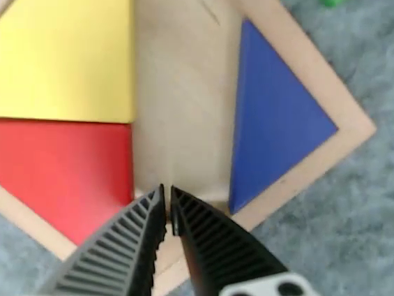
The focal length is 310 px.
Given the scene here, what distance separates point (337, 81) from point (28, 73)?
10.1 cm

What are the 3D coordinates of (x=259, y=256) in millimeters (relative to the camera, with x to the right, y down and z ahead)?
(17, 30, 87)

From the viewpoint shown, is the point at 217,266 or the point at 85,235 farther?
the point at 85,235

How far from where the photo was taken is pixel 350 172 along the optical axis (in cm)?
12.0

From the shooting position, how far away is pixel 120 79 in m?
0.105

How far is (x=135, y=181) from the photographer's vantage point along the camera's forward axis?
124 millimetres

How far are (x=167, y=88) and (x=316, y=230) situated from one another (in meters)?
0.083

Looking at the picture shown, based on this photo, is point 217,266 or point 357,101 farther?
point 357,101

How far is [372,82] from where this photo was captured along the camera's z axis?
10.9 centimetres

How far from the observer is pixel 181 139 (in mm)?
117

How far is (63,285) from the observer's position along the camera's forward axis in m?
0.079

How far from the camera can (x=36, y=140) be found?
0.374 feet

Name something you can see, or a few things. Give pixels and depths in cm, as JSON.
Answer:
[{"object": "yellow triangle", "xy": [63, 53], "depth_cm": 10.3}, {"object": "dark blue triangle", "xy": [272, 123], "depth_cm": 10.8}]

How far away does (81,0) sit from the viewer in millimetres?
97

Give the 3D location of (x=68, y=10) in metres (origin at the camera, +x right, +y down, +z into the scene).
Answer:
(-0.039, -0.042, 0.098)

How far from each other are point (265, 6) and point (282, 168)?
54mm

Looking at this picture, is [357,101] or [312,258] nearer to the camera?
[357,101]

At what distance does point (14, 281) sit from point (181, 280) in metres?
0.080
